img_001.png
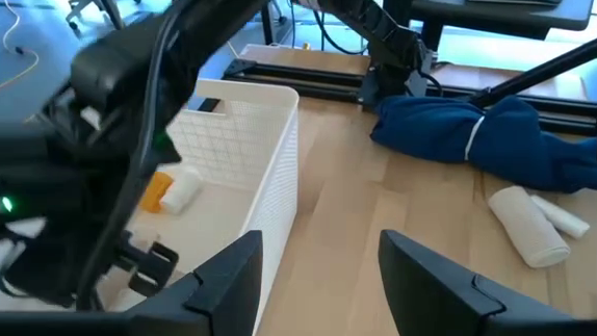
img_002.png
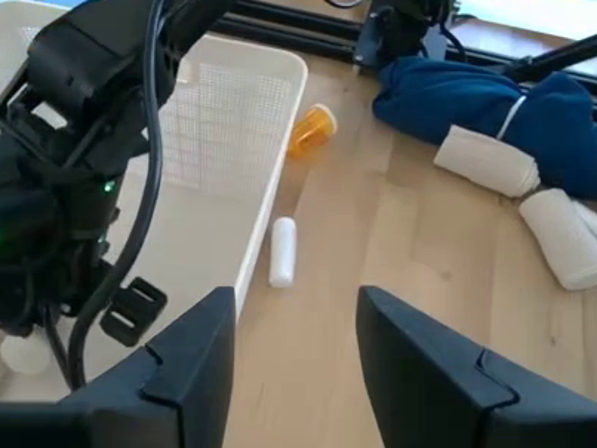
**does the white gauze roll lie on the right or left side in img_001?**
Right.

